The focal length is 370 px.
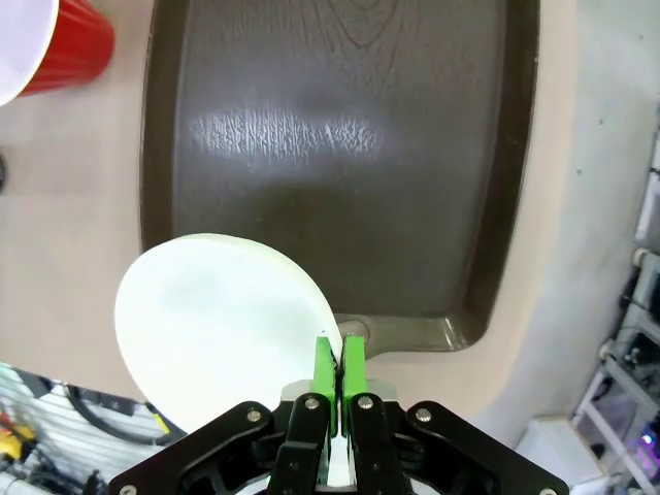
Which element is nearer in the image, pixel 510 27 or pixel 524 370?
pixel 510 27

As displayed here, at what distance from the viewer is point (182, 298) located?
157 millimetres

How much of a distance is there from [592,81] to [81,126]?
1.463 meters

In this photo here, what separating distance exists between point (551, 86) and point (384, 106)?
5.99 inches

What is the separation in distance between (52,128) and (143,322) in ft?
0.739

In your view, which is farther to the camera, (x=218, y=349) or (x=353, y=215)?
(x=353, y=215)

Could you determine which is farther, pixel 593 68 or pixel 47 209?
pixel 593 68

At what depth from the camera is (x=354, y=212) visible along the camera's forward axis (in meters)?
0.285

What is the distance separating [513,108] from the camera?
0.253 metres

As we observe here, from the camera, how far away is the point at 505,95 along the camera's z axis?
0.256 meters

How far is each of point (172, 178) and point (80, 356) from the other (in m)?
0.225

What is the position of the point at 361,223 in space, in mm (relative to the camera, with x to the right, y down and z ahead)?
(20, -25, 288)

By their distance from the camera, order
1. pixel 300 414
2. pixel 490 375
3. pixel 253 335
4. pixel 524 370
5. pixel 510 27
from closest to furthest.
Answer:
1. pixel 300 414
2. pixel 253 335
3. pixel 510 27
4. pixel 490 375
5. pixel 524 370

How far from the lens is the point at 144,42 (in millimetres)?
232

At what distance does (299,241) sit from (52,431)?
72.4cm

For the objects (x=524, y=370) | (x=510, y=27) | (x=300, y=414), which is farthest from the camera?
(x=524, y=370)

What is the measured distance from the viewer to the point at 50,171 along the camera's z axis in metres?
0.257

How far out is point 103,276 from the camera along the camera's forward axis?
0.293 metres

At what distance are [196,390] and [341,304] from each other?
15.9 cm

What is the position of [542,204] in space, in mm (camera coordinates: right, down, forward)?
(184, -45, 295)

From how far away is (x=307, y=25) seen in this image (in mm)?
235

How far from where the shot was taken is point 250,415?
97 millimetres

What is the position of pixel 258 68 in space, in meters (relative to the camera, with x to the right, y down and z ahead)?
(-0.055, -0.135, 0.244)
